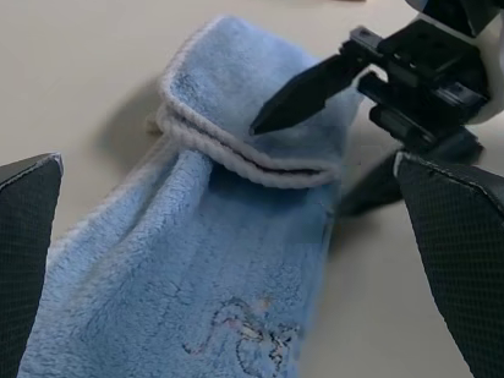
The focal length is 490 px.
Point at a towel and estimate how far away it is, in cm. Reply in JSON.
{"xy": [177, 306], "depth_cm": 18.2}
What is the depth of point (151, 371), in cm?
15.9
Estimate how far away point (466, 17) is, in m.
0.210
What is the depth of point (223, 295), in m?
0.191
